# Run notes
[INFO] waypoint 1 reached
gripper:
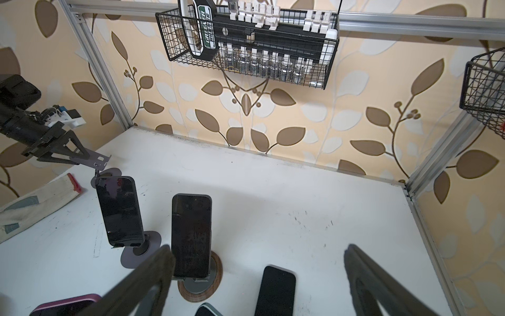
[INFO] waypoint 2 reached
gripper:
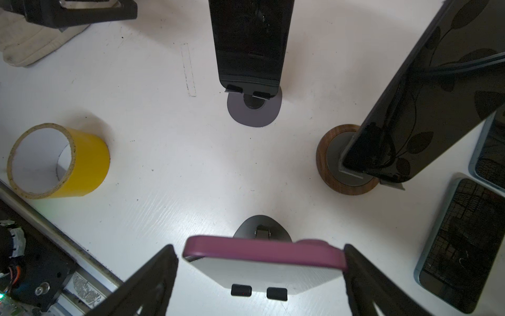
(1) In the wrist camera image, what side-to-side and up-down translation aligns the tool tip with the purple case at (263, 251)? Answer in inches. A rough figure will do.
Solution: Just 0 inches right and 1 inch up.
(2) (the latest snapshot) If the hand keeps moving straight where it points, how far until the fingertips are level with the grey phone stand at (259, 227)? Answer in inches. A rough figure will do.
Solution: Close to 4 inches.
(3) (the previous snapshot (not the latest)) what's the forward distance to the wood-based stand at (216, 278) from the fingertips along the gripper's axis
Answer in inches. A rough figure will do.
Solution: That'd be 6 inches.
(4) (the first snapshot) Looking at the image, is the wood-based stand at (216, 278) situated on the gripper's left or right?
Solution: Left!
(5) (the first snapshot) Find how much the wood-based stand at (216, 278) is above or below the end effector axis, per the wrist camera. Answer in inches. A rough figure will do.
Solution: Roughly 12 inches down.
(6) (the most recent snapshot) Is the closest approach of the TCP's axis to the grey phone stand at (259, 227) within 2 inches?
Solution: no
